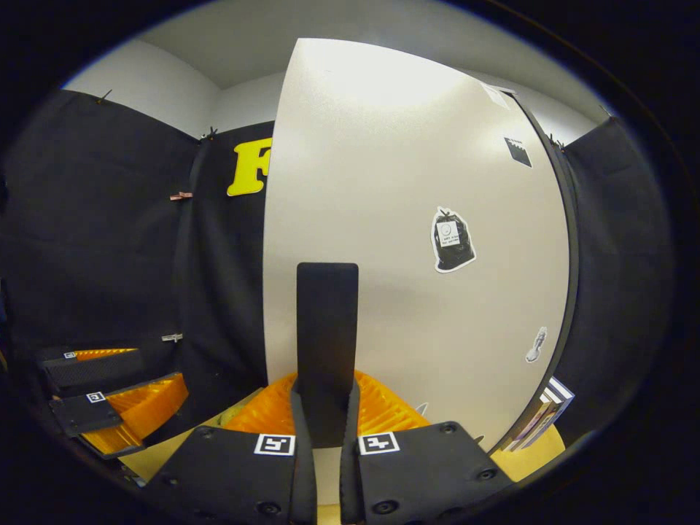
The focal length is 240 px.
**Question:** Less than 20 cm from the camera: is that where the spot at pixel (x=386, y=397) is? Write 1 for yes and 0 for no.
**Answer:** 1

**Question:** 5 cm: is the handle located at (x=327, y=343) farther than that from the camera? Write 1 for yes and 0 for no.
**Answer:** 1

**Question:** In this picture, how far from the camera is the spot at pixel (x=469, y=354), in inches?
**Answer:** 5.9 in

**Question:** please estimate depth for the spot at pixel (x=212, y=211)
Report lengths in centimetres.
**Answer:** 80.1 cm

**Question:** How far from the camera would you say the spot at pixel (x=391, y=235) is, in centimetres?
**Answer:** 15.7 cm

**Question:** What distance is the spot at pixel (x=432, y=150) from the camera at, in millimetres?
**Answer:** 167 mm

